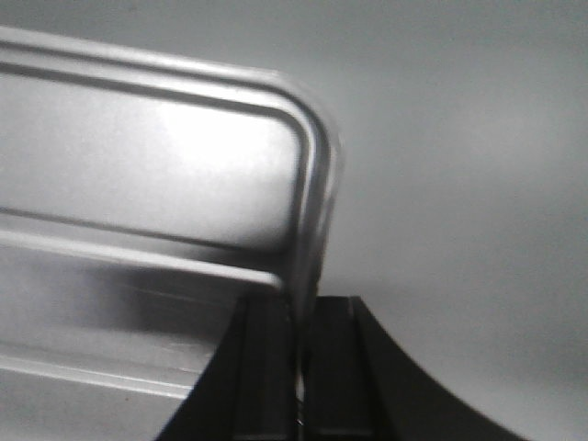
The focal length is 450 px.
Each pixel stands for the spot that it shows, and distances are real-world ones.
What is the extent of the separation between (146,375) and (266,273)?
0.062 meters

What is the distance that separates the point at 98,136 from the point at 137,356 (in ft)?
0.237

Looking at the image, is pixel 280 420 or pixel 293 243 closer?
pixel 280 420

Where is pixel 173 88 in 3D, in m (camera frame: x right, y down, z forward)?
(-0.033, -0.032, 0.125)

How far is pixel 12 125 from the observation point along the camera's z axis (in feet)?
0.434

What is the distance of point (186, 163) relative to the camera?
13.3 cm

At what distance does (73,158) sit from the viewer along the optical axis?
0.134m

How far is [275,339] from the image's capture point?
3.84 inches

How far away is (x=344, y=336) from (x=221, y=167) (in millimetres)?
61

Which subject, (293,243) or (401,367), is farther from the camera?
(293,243)

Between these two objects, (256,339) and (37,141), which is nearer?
(256,339)

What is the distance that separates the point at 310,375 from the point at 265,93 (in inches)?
2.85

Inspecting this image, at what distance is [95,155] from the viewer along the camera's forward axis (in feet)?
0.435

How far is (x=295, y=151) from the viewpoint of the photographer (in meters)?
0.129

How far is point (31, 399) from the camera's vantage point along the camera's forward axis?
0.163 meters

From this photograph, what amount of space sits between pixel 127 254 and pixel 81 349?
0.042 m

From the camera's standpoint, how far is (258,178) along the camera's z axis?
0.430 feet

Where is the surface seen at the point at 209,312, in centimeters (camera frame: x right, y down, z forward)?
(-2.5, 3.2, 13.6)

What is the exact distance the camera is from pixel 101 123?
5.14 inches

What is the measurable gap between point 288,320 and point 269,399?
0.030 m

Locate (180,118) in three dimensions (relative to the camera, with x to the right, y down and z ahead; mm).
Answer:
(-32, -25, 130)
